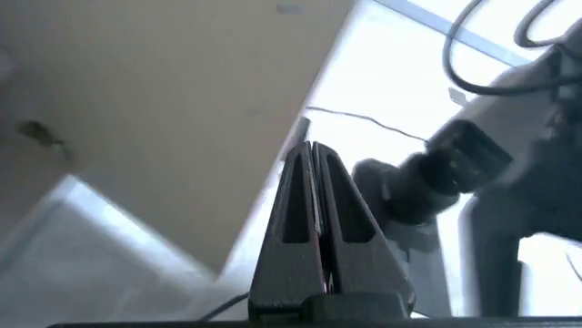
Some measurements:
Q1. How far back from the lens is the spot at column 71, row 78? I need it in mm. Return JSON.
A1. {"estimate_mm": 424}

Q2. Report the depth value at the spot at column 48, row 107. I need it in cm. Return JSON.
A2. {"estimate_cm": 48.5}

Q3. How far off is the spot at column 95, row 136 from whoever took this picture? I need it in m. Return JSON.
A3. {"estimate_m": 0.515}

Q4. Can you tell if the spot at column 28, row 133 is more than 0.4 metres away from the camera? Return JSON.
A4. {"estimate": true}

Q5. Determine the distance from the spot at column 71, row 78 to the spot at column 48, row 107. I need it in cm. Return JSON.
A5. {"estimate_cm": 10.7}

